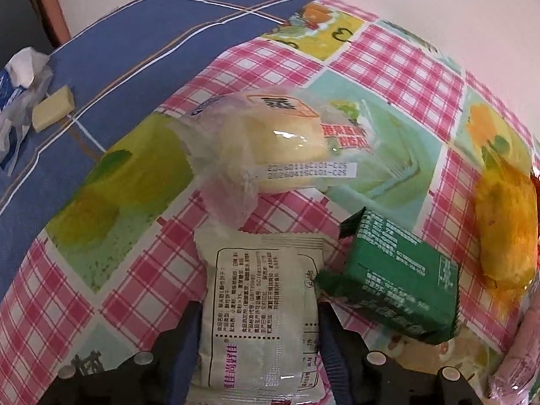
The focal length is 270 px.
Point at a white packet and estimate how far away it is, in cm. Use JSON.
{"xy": [258, 358], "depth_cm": 10.0}
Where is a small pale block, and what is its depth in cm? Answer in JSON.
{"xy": [57, 106], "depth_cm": 15.7}
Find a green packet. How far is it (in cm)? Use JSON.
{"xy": [398, 282], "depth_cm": 10.2}
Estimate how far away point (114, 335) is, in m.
0.12
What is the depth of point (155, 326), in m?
0.12
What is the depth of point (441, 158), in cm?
16.3
